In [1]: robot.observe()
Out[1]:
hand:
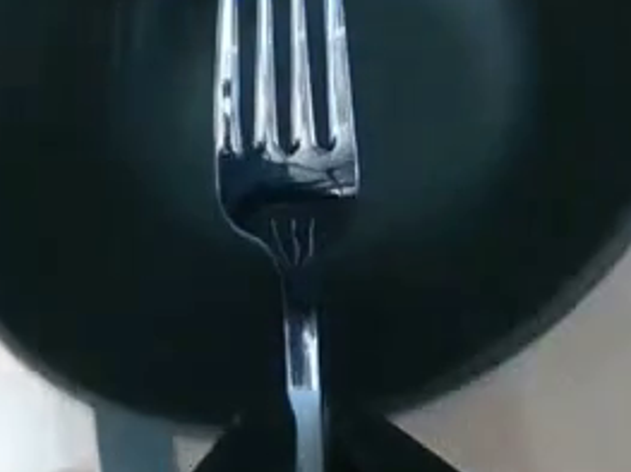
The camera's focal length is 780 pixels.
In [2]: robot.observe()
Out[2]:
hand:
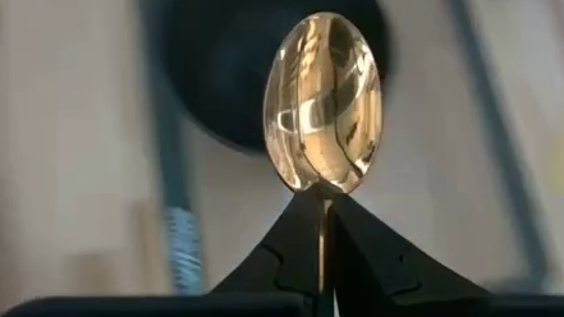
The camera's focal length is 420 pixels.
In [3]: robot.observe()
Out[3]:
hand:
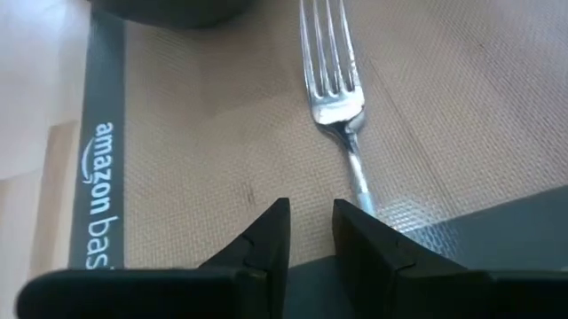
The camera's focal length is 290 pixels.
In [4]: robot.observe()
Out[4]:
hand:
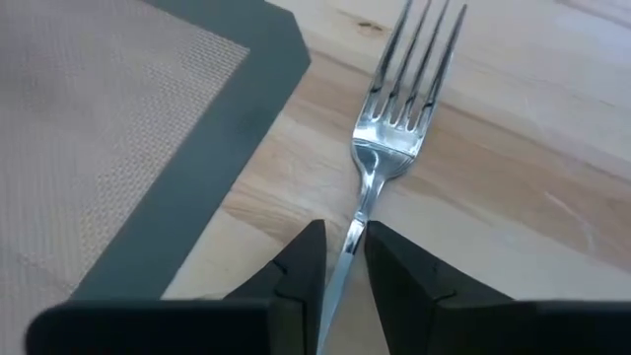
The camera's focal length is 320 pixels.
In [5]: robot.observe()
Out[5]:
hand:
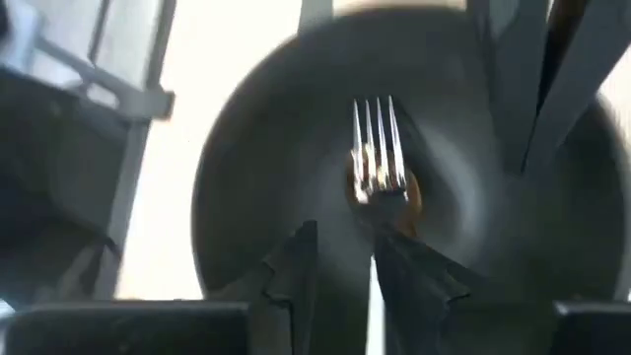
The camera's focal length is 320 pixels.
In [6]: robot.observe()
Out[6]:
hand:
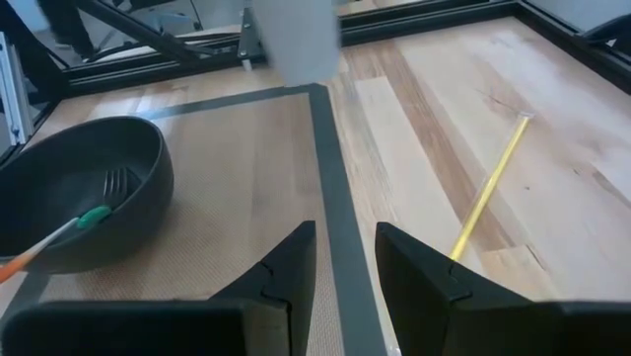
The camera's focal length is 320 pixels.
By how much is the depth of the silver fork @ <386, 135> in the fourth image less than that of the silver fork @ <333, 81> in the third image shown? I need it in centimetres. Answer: 4.2 cm.
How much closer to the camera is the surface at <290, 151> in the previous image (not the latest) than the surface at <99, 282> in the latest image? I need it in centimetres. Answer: 10.7 cm.
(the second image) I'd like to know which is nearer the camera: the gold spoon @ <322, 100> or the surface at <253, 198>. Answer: The gold spoon @ <322, 100>.
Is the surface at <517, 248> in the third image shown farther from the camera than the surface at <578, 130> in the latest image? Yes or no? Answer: No.
